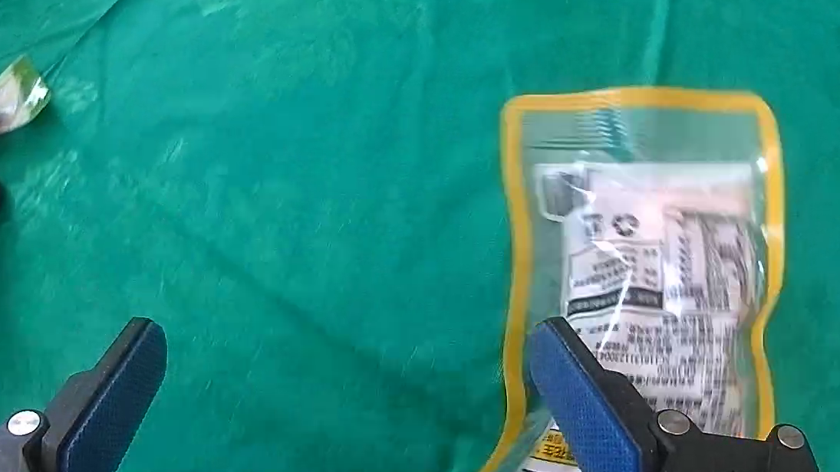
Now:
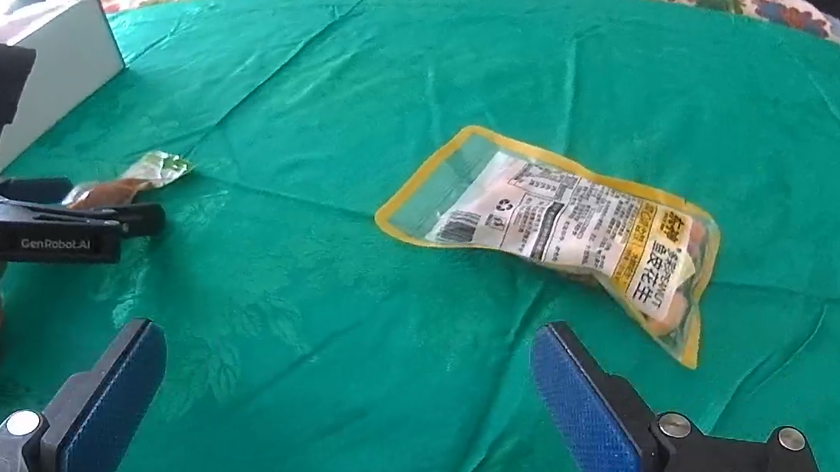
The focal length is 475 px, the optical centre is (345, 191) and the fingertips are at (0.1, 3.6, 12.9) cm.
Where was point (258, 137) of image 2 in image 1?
[143, 52]
